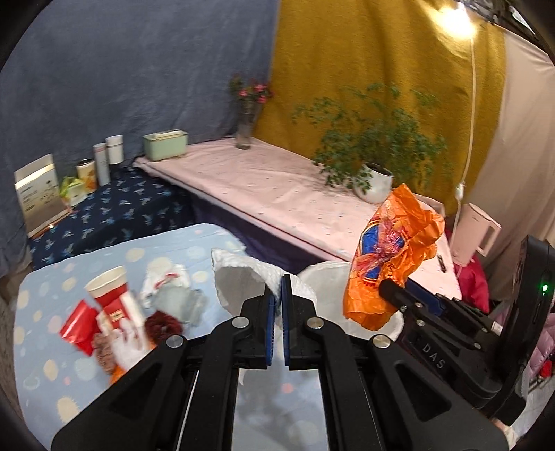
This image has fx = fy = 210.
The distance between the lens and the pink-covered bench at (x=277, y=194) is 73.7 cm.
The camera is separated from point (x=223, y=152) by 105.7 cm.
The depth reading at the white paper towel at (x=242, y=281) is 12.6 cm.
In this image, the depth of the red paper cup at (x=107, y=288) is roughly 26.6 cm.
